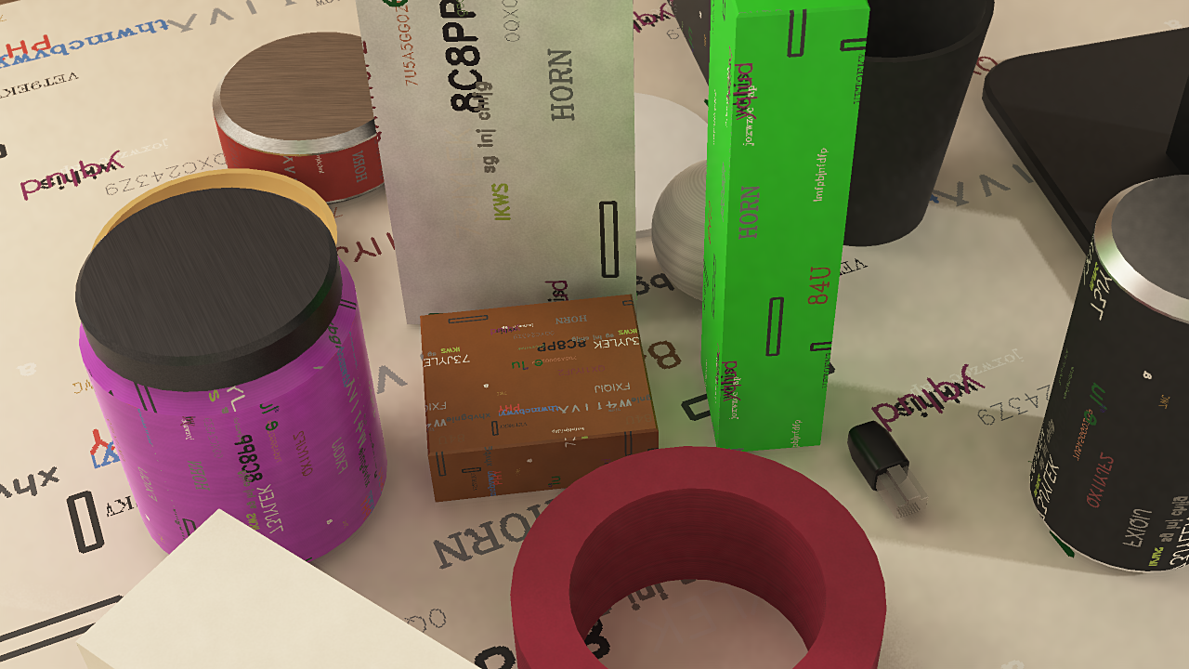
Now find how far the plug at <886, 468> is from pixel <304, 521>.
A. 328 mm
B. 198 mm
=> B
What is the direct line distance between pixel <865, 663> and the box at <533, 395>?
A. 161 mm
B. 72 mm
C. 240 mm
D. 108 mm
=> A
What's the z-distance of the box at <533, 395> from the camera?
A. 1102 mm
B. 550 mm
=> B
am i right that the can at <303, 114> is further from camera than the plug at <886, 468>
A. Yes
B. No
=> A
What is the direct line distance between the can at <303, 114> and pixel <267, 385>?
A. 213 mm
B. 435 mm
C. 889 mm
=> A
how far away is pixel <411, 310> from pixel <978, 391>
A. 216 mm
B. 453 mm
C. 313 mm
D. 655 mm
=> A
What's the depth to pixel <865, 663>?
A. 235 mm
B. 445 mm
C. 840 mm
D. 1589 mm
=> B
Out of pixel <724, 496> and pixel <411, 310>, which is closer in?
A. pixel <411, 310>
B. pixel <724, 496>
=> B
